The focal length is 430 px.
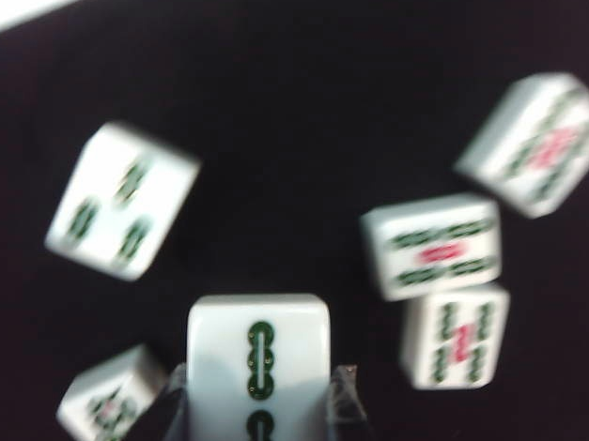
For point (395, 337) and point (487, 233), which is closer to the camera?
point (487, 233)

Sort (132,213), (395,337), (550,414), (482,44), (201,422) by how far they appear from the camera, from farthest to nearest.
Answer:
(550,414)
(395,337)
(482,44)
(132,213)
(201,422)

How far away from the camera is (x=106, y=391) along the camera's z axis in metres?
0.159

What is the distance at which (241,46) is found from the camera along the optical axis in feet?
0.506

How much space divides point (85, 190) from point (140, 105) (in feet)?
0.122

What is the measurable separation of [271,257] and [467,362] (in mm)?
92

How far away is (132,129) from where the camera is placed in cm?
15.7

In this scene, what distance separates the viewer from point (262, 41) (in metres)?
0.155

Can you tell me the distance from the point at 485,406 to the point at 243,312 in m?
0.174

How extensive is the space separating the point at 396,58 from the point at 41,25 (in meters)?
0.125

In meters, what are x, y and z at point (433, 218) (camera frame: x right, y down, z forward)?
(0.051, -0.001, 0.157)

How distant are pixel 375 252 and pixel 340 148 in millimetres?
43

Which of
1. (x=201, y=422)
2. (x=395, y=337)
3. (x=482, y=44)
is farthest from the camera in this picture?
(x=395, y=337)

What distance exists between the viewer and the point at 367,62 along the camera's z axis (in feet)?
0.528

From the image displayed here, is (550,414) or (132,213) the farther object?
(550,414)

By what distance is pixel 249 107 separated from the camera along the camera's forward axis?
0.160m

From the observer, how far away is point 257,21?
0.501 feet

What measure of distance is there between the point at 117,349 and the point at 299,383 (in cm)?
11.5

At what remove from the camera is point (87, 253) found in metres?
0.145

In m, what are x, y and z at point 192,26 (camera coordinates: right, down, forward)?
(-0.036, -0.068, 0.151)

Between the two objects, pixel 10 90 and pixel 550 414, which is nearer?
pixel 10 90

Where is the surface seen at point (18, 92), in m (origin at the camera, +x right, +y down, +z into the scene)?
(-0.096, -0.044, 0.150)

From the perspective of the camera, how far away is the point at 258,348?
0.093 meters
